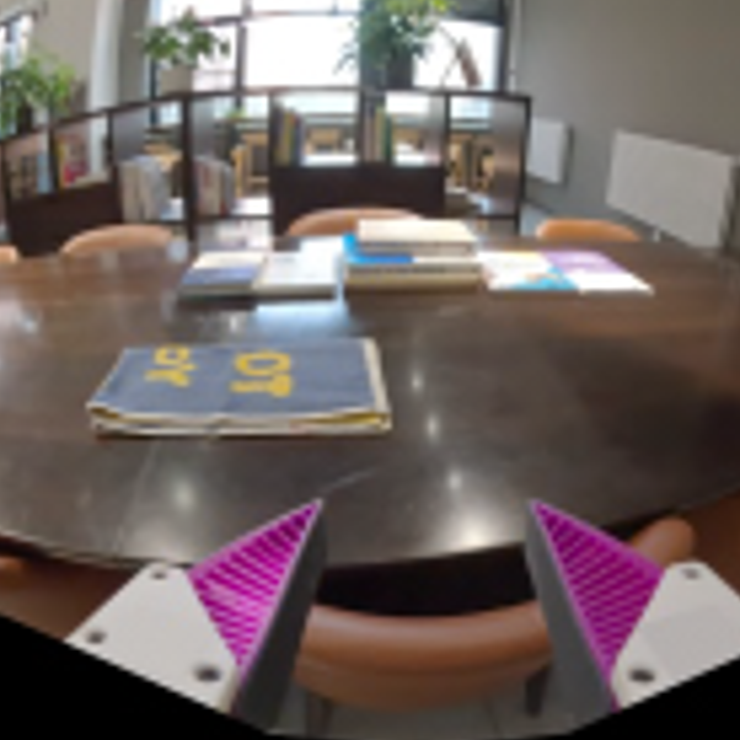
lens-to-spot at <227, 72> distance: 499 centimeters
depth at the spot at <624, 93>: 308 centimeters
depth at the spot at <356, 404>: 52 centimeters
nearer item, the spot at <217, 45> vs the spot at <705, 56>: The spot at <217, 45>
